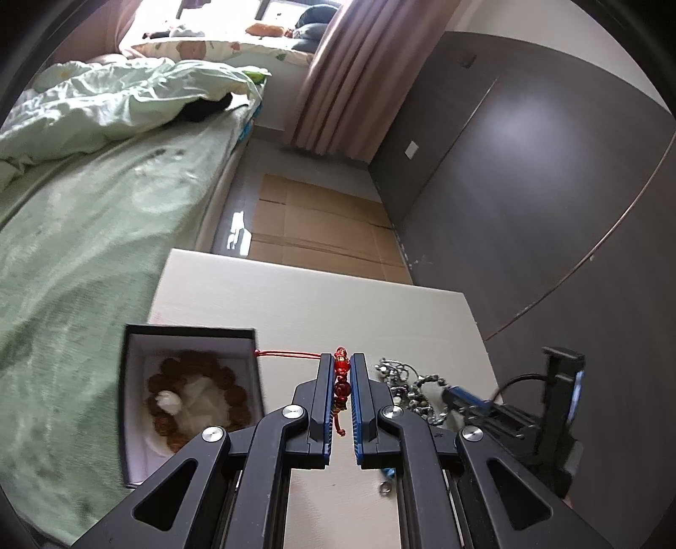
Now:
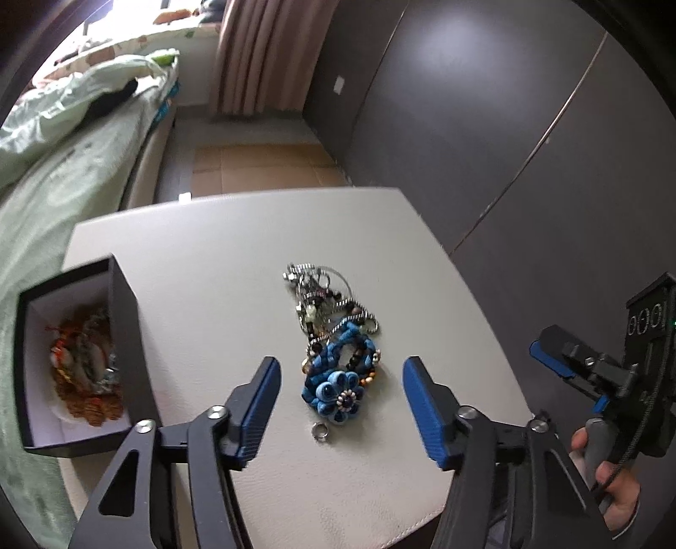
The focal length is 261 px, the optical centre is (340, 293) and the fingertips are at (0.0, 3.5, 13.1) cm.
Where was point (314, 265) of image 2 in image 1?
[400, 362]
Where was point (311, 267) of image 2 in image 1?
[398, 364]
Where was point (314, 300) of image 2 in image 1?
[399, 392]
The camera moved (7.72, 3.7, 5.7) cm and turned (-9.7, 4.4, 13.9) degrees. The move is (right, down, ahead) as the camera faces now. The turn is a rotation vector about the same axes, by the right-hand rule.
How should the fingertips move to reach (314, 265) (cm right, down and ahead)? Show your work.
Same point in image 1: (400, 362)
Lens distortion: small
With the camera's turn undone = (400, 362) rotated by (9.7, -4.4, -13.9) degrees = (387, 303)
Parallax in x = 387 - 314 = 73 px
Pixels from centre = 387 - 340 = 47 px
Depth = (focal length * move right - pixels from centre * move ahead) / parallax = (261 * 7.72 - 47 * 5.7) / 73 = (2014.92 - 267.9) / 73 = 1747.02 / 73 = 23.9 cm
Right of the camera = (x - centre x) * depth / focal length = (314 - 340) * 23.9 / 261 = -2.4 cm
Down from the camera = (y - centre y) * depth / focal length = (265 - 293) * 23.9 / 261 = -2.6 cm
From the fingertips = (right, down, depth) - fingertips = (-2.4, -2.6, 23.9) - (0.0, 3.5, 13.1) = (-2.4, -6.1, 10.8) cm
Between the fingers? no
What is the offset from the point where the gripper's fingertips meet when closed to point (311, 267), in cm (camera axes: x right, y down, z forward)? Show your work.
Same point in image 1: (398, 364)
Lens distortion: small
With the camera's turn undone = (398, 364) rotated by (9.7, -4.4, -13.9) degrees = (386, 305)
Parallax in x = 386 - 311 = 75 px
Pixels from centre = 386 - 340 = 46 px
Depth = (focal length * move right - pixels from centre * move ahead) / parallax = (261 * 7.72 - 46 * 5.7) / 75 = (2014.92 - 262.2) / 75 = 1752.72 / 75 = 23.4 cm
Right of the camera = (x - centre x) * depth / focal length = (311 - 340) * 23.4 / 261 = -2.6 cm
Down from the camera = (y - centre y) * depth / focal length = (267 - 293) * 23.4 / 261 = -2.3 cm
From the fingertips = (right, down, depth) - fingertips = (-2.6, -2.3, 23.4) - (0.0, 3.5, 13.1) = (-2.6, -5.8, 10.3) cm
Between the fingers? no
